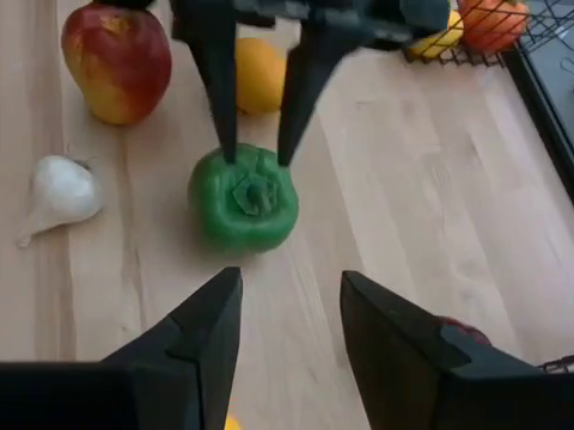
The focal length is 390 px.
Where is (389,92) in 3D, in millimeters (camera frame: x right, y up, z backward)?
(112, 136, -440)

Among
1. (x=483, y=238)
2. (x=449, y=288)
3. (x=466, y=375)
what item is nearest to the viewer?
(x=466, y=375)

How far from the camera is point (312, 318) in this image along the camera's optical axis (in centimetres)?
31.4

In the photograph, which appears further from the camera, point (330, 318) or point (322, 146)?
point (322, 146)

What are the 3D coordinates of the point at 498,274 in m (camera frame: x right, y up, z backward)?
(0.208, -0.059, -0.398)

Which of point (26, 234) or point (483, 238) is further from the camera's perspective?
point (483, 238)

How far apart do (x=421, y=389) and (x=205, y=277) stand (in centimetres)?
24.5

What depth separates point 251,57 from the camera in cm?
32.3

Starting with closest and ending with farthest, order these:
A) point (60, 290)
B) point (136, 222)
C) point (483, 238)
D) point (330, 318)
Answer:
point (60, 290) < point (136, 222) < point (330, 318) < point (483, 238)

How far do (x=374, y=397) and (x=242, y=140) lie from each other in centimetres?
29.4

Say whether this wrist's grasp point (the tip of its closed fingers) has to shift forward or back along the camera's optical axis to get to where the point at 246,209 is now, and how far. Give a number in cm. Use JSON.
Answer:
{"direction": "forward", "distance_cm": 14.0}

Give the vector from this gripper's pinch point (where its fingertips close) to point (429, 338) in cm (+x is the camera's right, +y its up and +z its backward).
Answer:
(2.3, -0.3, 4.0)

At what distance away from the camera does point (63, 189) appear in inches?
9.47

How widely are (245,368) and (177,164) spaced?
6.78 inches

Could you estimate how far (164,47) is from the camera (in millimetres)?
275

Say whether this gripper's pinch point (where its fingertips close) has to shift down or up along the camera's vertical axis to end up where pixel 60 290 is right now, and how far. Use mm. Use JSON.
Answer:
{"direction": "down", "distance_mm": 34}

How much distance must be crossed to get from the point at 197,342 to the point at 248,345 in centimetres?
23.9

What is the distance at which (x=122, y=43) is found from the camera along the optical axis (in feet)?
0.826

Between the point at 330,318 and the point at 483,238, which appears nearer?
the point at 330,318

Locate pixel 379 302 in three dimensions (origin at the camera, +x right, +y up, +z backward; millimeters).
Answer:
(20, -19, -85)

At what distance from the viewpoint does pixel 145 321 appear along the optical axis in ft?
0.883

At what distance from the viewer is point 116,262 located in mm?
277

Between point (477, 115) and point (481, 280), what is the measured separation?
0.677 feet

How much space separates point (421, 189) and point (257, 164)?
0.213m

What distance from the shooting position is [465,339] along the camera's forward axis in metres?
0.071

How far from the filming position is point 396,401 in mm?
75

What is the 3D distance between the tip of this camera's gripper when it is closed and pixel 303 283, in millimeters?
216
